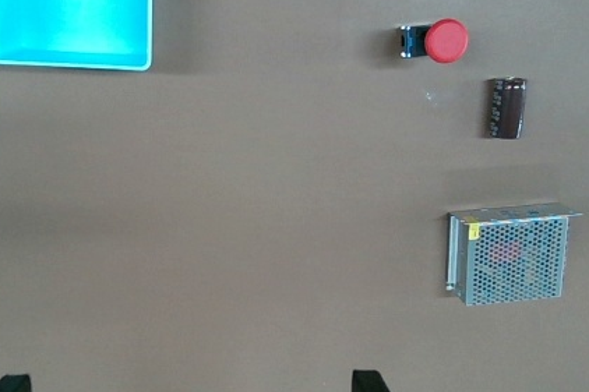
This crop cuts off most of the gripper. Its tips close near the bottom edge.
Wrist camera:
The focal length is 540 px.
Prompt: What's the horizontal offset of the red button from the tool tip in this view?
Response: Just about 0.203 m right.

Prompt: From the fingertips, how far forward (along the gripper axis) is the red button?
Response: 0.332 m more.

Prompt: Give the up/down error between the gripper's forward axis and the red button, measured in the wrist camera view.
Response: Jog 0.158 m up.

